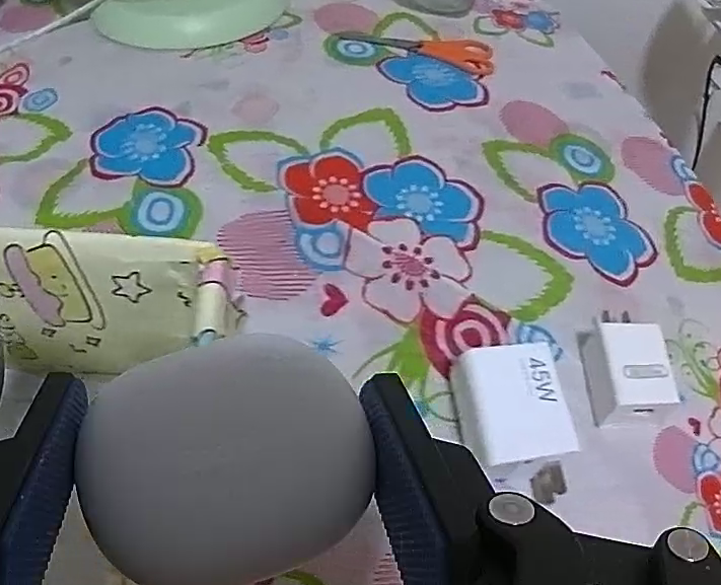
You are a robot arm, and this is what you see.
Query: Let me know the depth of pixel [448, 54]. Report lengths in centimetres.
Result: 47.2 centimetres.
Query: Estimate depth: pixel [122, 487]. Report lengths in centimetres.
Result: 9.6 centimetres.
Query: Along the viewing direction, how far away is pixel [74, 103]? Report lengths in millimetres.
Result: 391 millimetres.
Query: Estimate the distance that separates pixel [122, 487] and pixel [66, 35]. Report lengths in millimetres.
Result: 476 millimetres.
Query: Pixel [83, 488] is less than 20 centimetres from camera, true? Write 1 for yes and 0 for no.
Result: 1
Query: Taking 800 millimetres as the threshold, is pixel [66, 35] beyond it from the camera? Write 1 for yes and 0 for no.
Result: 0
